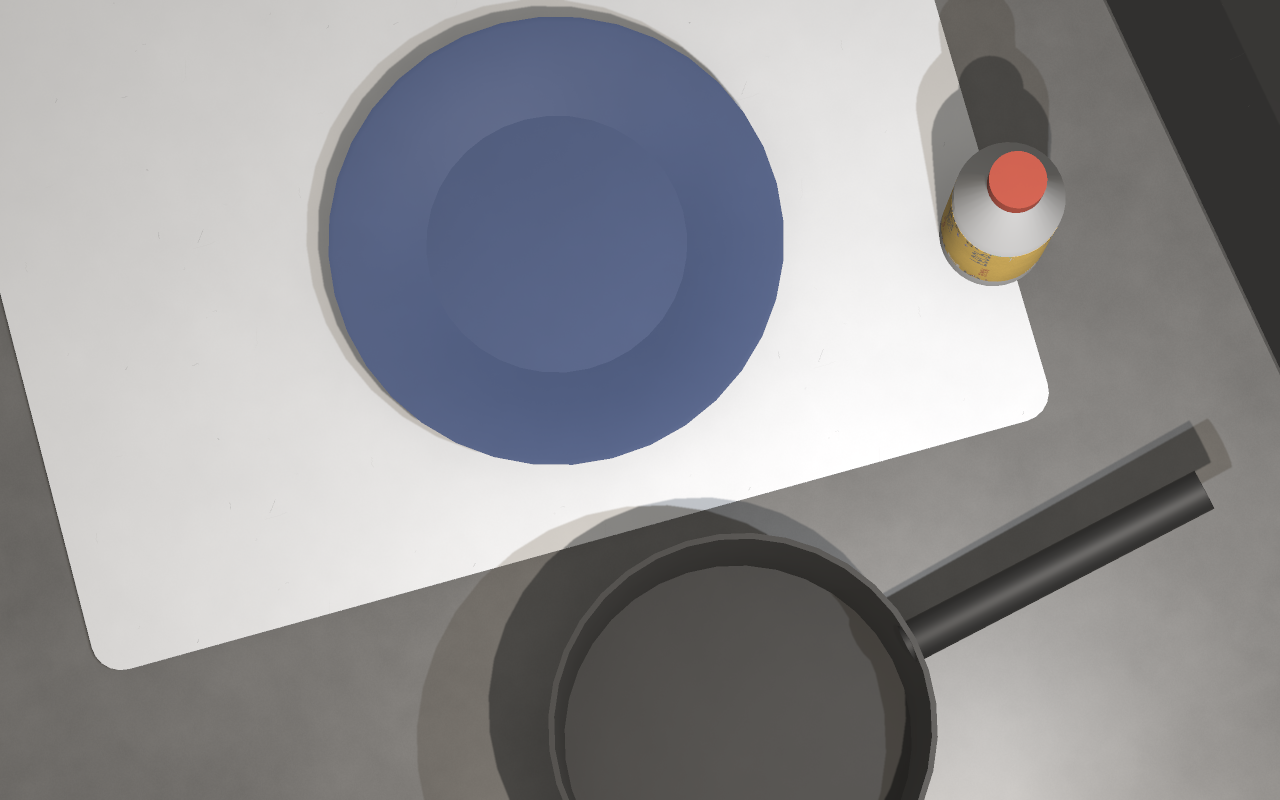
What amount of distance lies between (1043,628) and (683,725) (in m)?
0.20

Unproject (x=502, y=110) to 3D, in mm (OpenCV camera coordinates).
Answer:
(-76, -160, 2163)

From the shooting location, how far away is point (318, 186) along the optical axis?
2164mm

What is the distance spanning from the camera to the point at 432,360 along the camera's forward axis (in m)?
2.14

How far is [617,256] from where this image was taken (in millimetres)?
2154

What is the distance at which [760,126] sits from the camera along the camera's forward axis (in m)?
2.17

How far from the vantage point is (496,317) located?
7.051 feet

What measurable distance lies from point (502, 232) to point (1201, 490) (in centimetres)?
41.9

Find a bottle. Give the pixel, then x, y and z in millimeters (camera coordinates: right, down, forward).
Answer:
(1001,213), at (187, -97, 2027)

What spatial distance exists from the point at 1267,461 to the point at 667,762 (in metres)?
0.37

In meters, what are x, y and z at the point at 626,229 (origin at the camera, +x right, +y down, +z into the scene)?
(-0.007, -0.094, 2.156)

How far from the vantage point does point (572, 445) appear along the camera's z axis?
6.979ft

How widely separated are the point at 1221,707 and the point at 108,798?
60.5cm

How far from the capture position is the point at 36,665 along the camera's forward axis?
2.13 metres

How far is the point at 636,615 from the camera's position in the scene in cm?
212.8
